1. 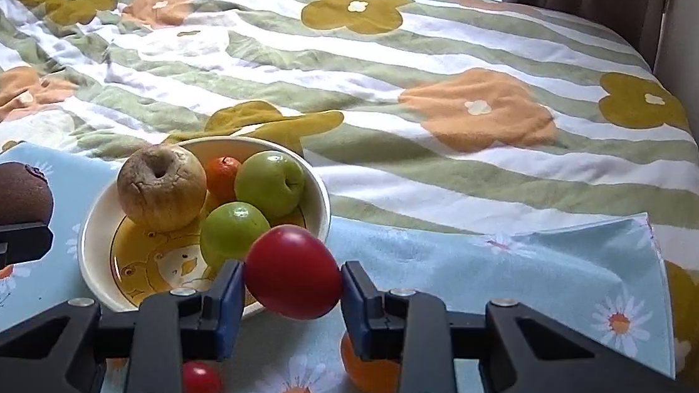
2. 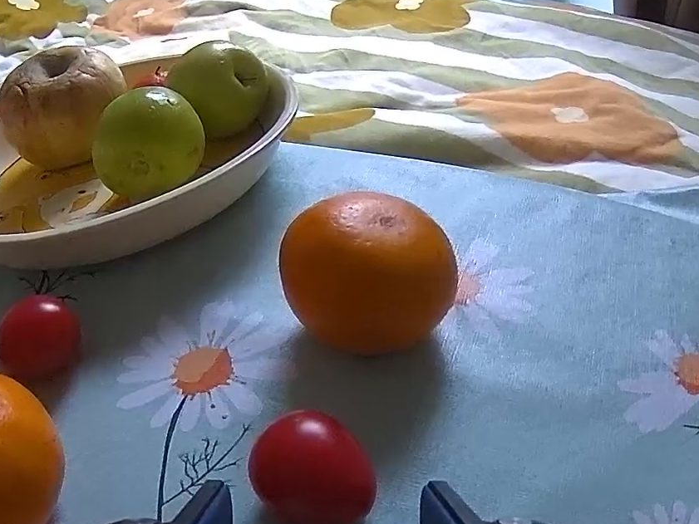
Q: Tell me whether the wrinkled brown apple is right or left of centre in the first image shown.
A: Left
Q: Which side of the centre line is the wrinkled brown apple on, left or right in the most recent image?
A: Left
